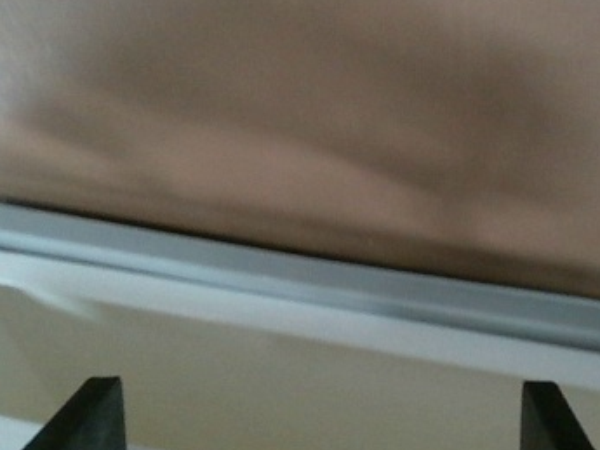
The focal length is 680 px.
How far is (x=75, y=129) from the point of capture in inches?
8.43

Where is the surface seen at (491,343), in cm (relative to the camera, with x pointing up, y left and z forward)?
(-3.5, -5.7, 20.0)

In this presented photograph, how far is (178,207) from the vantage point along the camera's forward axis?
22.9 centimetres

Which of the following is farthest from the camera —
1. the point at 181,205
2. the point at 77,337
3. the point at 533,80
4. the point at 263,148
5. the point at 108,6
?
the point at 77,337

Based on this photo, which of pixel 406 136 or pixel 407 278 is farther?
pixel 407 278

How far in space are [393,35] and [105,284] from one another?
13.1cm

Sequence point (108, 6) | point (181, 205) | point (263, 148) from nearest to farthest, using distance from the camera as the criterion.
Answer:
point (108, 6)
point (263, 148)
point (181, 205)

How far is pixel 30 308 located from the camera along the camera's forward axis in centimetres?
24.3

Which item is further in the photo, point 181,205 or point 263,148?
point 181,205

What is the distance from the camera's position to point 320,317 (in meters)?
0.21

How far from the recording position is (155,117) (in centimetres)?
19.9

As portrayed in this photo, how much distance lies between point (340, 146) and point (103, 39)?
0.07 meters

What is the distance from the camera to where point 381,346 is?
20.4cm

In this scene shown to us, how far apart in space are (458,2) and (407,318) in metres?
0.10

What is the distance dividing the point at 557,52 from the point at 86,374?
0.681ft

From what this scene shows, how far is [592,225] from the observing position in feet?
0.59

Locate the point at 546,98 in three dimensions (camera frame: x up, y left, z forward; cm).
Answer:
(3.0, -5.9, 15.4)

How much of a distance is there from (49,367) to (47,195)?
0.07 m

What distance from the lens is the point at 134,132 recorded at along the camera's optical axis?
0.21 meters

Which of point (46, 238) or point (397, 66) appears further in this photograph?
point (46, 238)

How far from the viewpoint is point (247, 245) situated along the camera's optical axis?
0.23m

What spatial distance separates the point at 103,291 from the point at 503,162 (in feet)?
0.45

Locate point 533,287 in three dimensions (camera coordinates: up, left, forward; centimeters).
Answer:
(-2.0, -7.3, 20.7)
